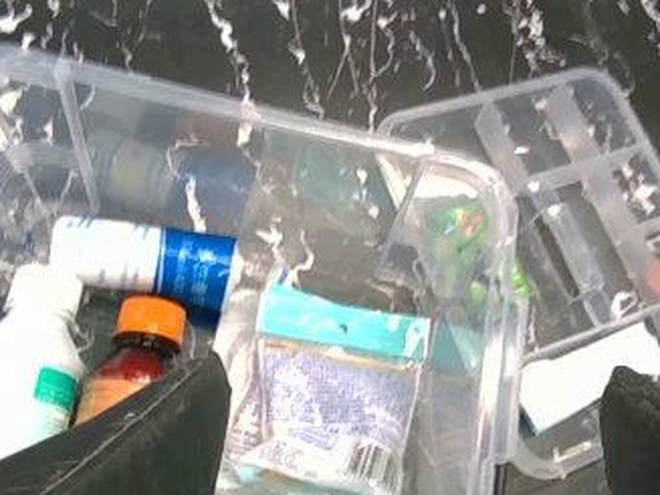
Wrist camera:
[request] What's the horizontal offset of the white bottle at (19,388) from the tool tip in this view?
[reply] left: 15.8cm
[request] The white bottle at (19,388) — how far ahead of the fingertips along the approach axis?
[reply] 8.7cm
